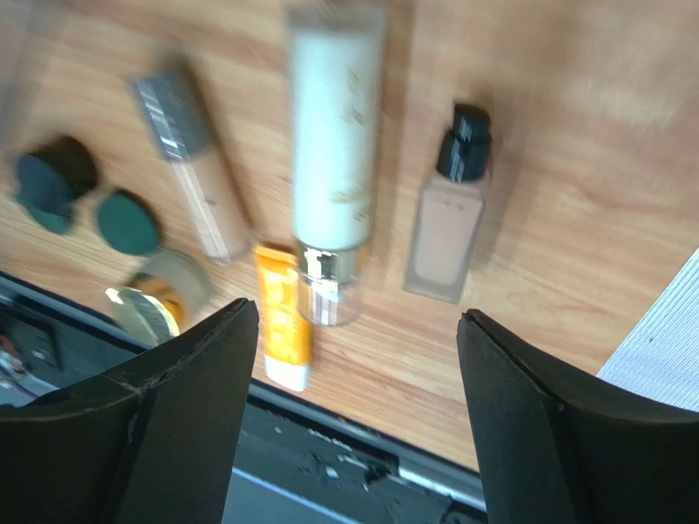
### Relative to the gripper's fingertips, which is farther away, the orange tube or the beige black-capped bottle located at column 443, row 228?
The orange tube.

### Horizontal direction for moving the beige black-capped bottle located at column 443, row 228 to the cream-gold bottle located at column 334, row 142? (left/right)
Left.

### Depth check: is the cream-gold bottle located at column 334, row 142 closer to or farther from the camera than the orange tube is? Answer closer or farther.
Closer.

